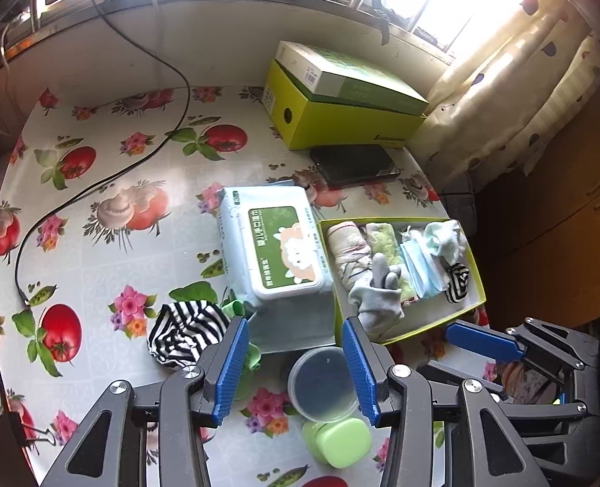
**Hey, which is nearer the camera, the spot at pixel (301, 168) or the spot at pixel (132, 388)?
(A) the spot at pixel (132, 388) (B) the spot at pixel (301, 168)**
(A) the spot at pixel (132, 388)

**Would you say the spot at pixel (349, 285) is behind the spot at pixel (158, 72), depth-wise, from the camera's view?
(A) No (B) Yes**
(A) No

**which is deeper the spot at pixel (137, 146) or the spot at pixel (244, 192)
(A) the spot at pixel (137, 146) (B) the spot at pixel (244, 192)**
(A) the spot at pixel (137, 146)

